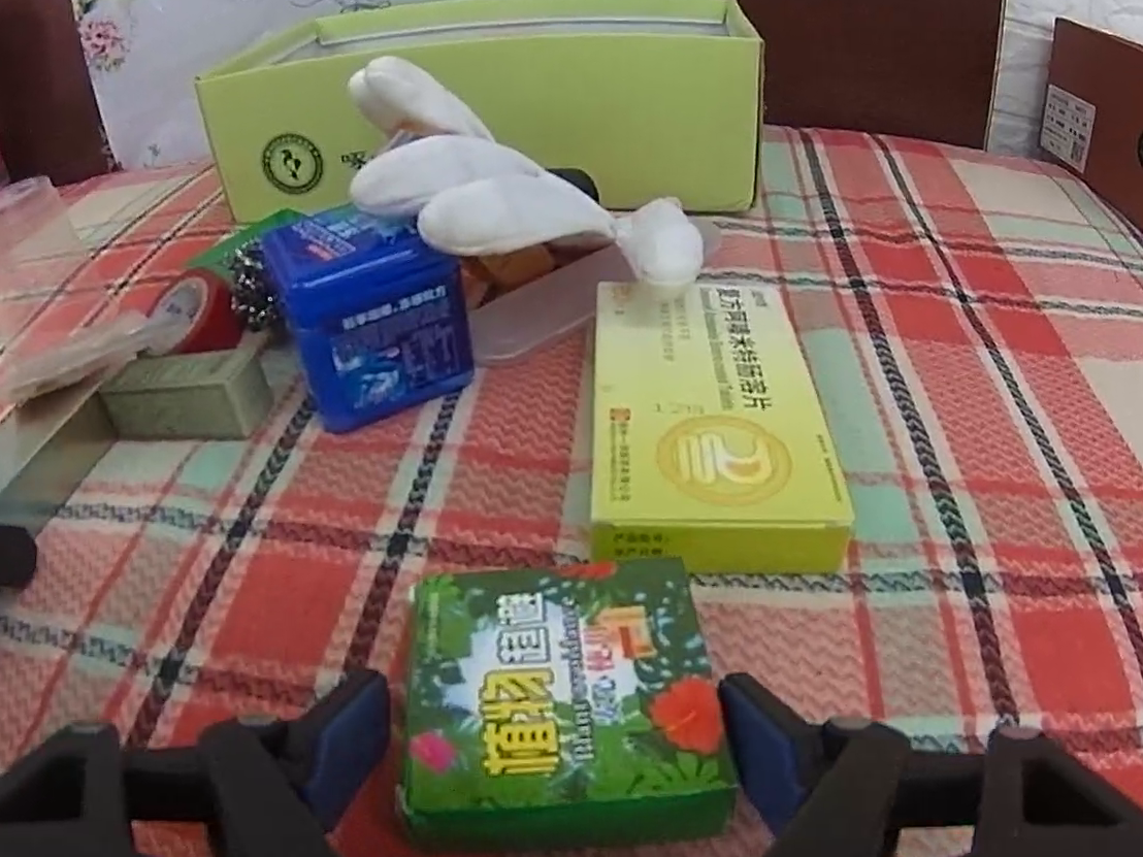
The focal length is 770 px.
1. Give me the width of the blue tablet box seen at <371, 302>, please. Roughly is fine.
0.05 m
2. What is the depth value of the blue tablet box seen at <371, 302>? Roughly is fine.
0.22 m
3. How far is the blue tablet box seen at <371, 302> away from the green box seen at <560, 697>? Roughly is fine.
0.13 m
